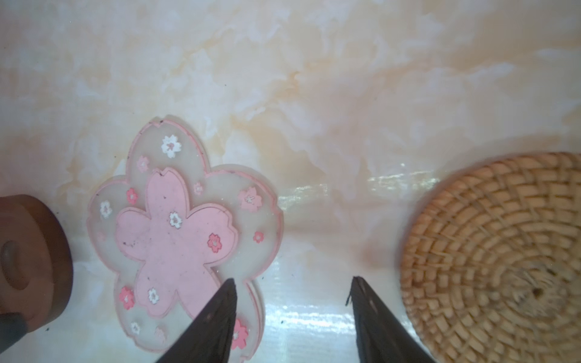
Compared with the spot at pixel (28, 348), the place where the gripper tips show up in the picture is higher.
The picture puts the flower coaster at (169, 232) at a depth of 13.7 cm.
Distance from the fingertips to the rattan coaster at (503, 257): 9.4 cm.
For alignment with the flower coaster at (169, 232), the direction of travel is left.
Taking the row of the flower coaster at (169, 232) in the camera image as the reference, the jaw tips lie below it.
